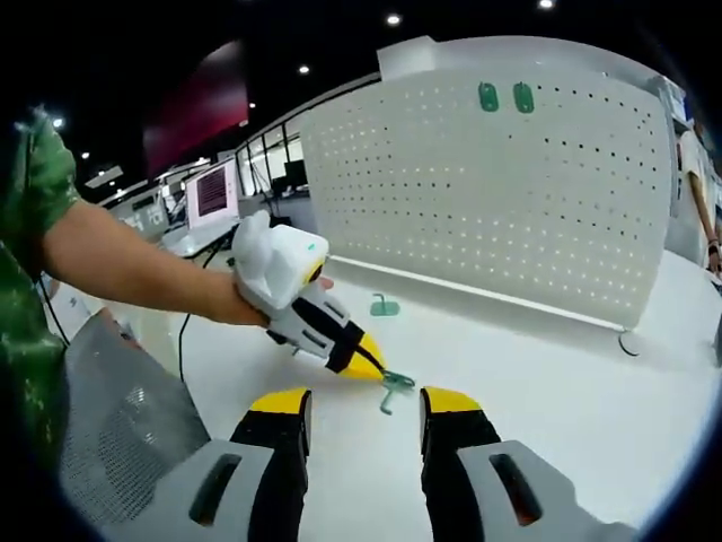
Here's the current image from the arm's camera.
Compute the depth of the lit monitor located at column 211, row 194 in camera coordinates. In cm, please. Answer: Close to 72.7 centimetres.
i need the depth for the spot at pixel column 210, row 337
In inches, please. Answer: Around 14.3 inches.
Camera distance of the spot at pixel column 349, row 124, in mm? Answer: I'd say 387 millimetres.
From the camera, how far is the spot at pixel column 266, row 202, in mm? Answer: The camera is 2748 millimetres from the spot at pixel column 266, row 202.
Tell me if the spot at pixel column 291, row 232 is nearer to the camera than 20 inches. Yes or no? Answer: yes
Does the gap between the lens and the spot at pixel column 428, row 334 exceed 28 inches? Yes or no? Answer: no
